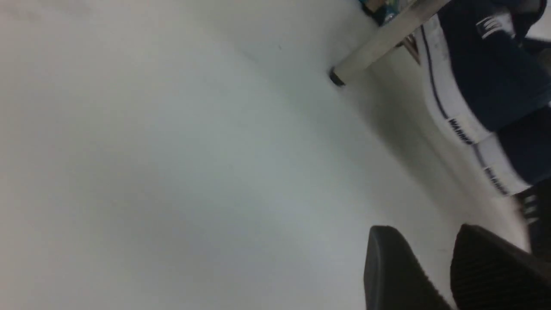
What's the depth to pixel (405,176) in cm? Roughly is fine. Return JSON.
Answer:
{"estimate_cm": 43}
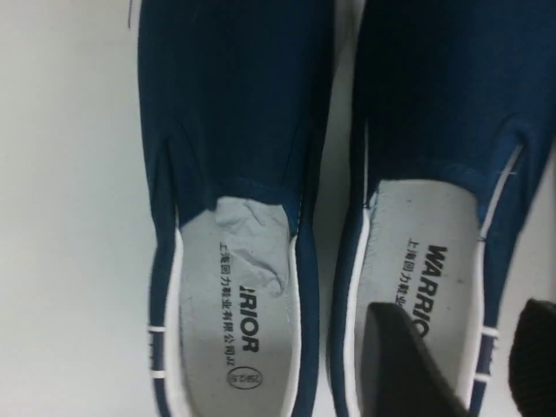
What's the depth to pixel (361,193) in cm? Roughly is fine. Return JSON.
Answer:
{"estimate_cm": 20}
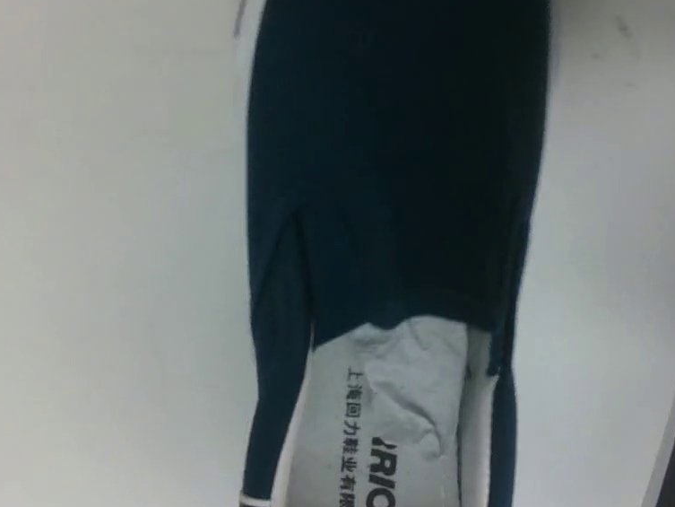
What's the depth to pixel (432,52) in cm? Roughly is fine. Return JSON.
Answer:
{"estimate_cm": 22}
